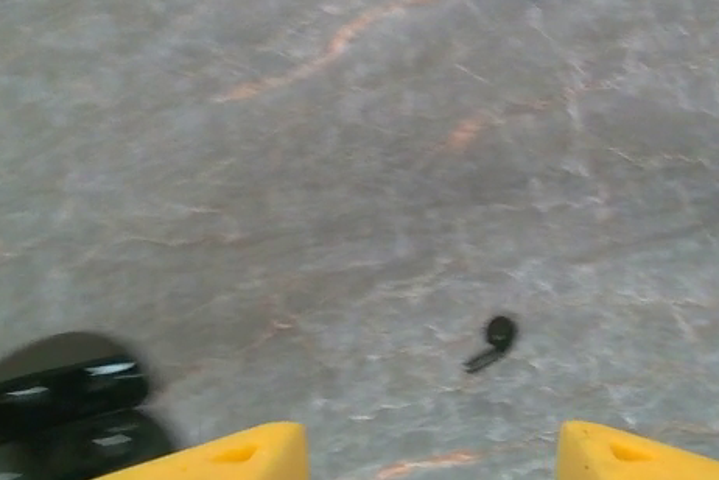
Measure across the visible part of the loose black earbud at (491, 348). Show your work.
Real span ≈ 3.0 cm
Edges: (479, 370), (509, 317)
Span in the image = sqrt((509 - 479)^2 + (370 - 317)^2) = 61 px
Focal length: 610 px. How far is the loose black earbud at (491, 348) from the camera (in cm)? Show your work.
Depth = focal length * real span / span in the image = 610 * 3.0 / 61 = 30.0 cm
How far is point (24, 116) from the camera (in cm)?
49.2
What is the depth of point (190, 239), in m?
0.390
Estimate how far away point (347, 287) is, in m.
0.339
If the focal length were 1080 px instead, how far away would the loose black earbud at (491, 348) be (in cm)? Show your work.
Depth = focal length * real span / span in the image = 1080 * 3.0 / 61 = 53.1 cm
